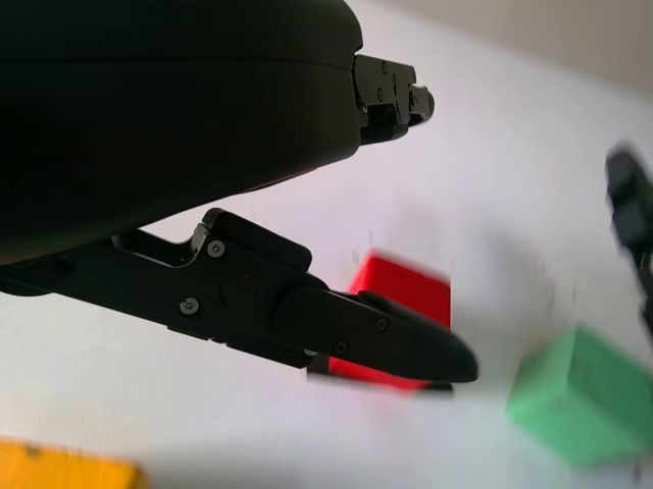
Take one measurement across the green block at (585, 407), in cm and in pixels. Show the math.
Actual size ≈ 6.0 cm
Opposite edges: (555, 450), (622, 355)
Size in the image = √((622 - 555)² + (450 - 355)²) = 116 px
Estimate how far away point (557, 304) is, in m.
0.278
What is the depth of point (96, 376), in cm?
17.5
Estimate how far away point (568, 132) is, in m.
0.420
